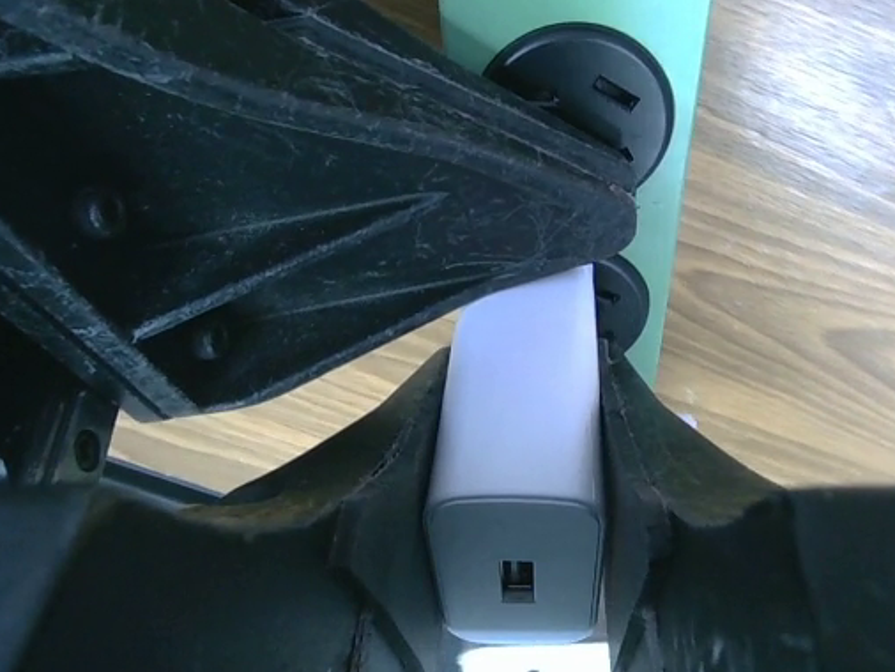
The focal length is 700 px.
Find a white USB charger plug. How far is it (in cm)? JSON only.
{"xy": [512, 511], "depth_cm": 9.6}
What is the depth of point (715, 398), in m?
0.22
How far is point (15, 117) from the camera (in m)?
0.07
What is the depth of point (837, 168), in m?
0.16
